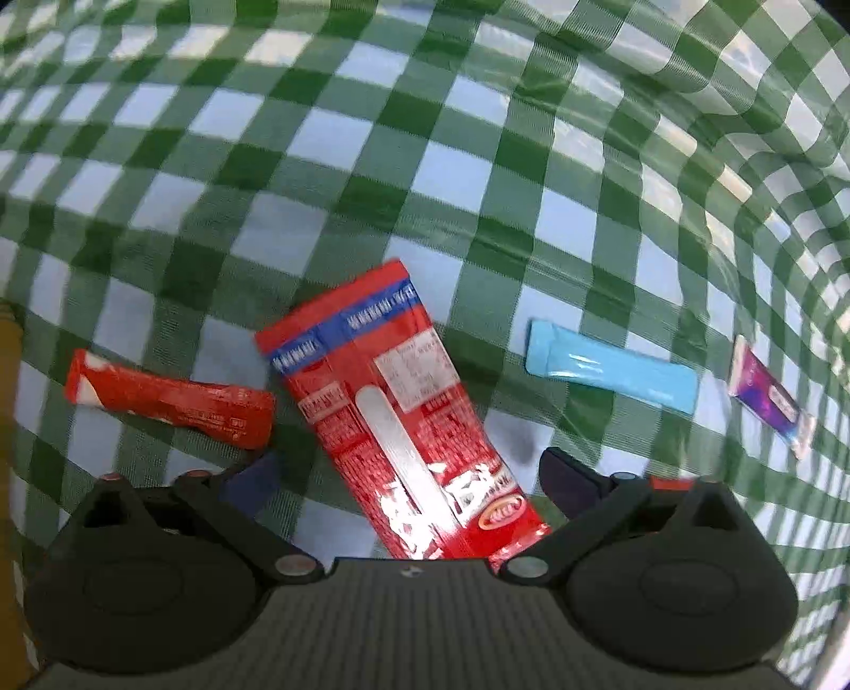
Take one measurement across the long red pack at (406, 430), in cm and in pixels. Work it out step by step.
Real size ≈ 5.7 cm
Edge pixels: (338, 469), (468, 397)
Size in pixels = sqrt((468 - 338)^2 + (469 - 397)^2) = 149 px
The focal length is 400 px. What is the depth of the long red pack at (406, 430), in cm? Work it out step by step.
Distance = focal length * real size / size in pixels = 400 * 5.7 / 149 = 15.3 cm
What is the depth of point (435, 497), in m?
0.146
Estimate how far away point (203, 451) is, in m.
0.142
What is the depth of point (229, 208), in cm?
15.3
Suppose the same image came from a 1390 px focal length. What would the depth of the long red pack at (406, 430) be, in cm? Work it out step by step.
Distance = focal length * real size / size in pixels = 1390 * 5.7 / 149 = 53.2 cm
